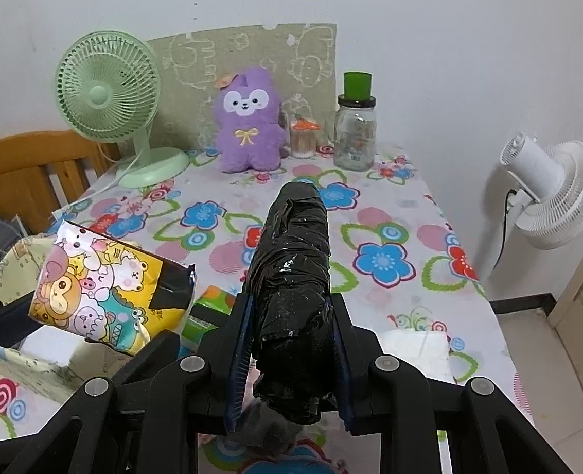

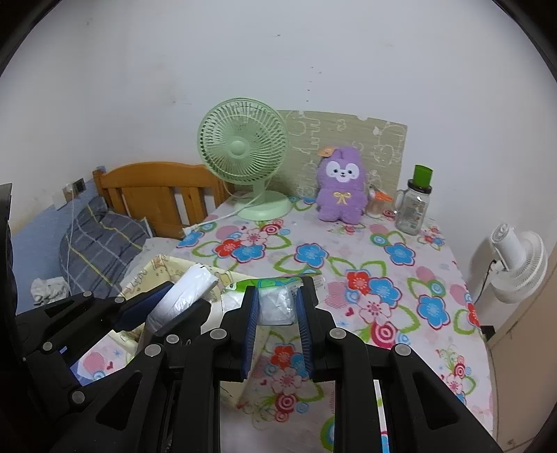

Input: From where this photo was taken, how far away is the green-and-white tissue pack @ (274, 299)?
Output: About 11.6 cm
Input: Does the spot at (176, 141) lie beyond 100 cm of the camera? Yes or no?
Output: No
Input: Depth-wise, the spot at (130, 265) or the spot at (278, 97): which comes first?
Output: The spot at (278, 97)
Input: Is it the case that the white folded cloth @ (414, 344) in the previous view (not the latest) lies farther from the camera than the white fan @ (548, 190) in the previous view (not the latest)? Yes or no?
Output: No
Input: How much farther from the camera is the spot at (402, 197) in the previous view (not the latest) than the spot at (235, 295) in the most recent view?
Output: 38.5 cm
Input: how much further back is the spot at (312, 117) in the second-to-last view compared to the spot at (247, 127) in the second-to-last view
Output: About 10.9 cm
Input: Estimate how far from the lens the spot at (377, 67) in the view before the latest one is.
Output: About 60.4 cm
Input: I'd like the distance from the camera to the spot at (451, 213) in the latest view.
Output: About 56.2 cm
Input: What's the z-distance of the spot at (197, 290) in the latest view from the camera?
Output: About 13.6 cm
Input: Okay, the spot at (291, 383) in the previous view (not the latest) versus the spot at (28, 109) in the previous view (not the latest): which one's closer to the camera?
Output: The spot at (291, 383) in the previous view (not the latest)
